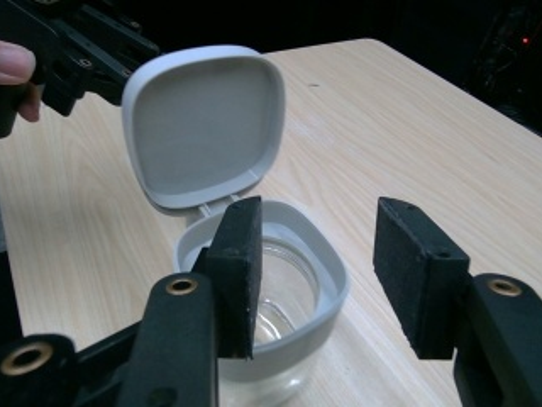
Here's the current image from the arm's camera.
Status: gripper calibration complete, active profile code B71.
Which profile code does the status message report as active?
The active profile code is B71.
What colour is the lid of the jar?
The lid of the jar is light grey.
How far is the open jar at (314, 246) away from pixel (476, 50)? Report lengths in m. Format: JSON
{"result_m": 1.588}
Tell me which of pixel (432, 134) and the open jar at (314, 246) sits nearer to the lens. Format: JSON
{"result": "open jar at (314, 246)"}
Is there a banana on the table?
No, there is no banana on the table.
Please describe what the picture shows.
The picture shows a transparent jar with its hinged lid raised, standing on a wooden-looking table between the jaws of a gripper, with part of another device and some fingertips at the upper left.
